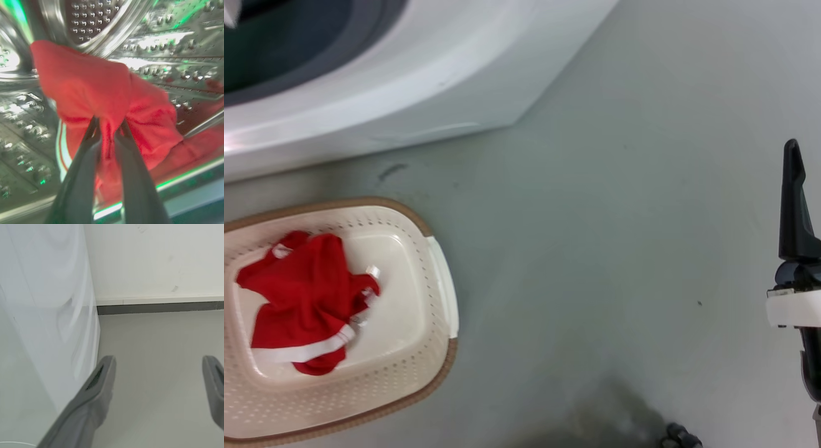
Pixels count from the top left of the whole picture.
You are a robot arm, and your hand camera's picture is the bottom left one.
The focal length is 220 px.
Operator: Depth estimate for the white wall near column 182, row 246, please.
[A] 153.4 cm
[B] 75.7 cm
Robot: B
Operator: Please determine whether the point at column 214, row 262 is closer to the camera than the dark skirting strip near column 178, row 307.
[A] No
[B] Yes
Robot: B
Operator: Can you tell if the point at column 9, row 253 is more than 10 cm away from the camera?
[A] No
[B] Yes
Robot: B
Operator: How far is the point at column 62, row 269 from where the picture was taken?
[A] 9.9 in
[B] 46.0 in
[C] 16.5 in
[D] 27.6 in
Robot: C
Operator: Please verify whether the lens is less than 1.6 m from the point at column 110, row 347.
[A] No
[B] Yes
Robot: B
